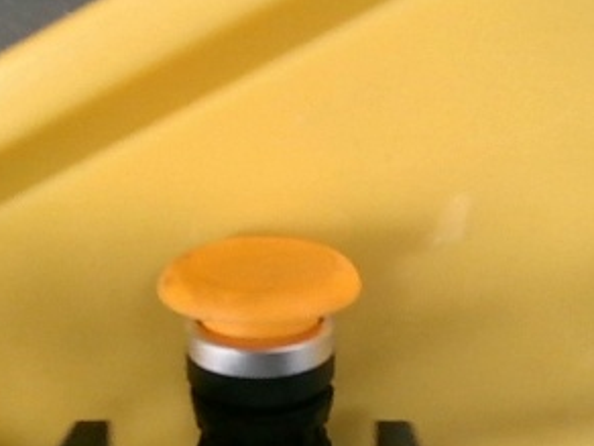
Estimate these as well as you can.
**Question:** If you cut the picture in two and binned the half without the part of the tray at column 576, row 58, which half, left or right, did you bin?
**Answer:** left

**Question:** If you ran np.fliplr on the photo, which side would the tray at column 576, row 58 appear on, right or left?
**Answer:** left

